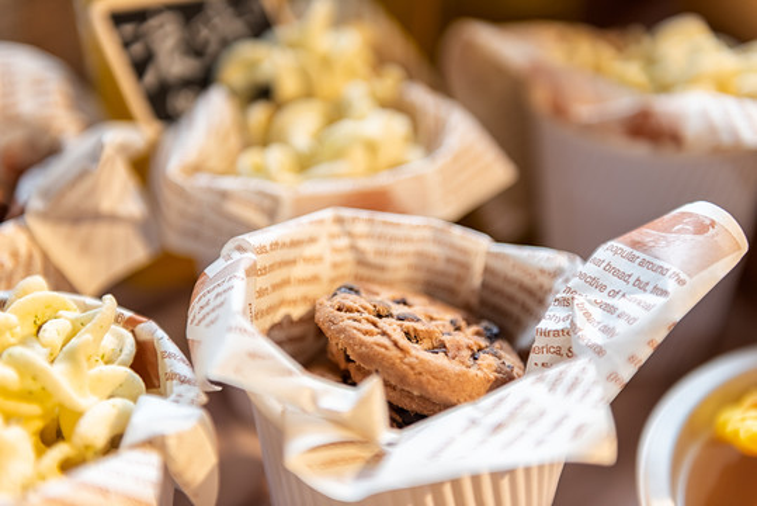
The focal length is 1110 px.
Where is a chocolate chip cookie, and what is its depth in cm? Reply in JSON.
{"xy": [415, 346], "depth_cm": 29.1}
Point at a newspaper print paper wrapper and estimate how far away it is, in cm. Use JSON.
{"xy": [273, 201], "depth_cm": 36.2}
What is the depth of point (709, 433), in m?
0.338
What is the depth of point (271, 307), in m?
0.306
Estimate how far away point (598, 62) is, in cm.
45.9
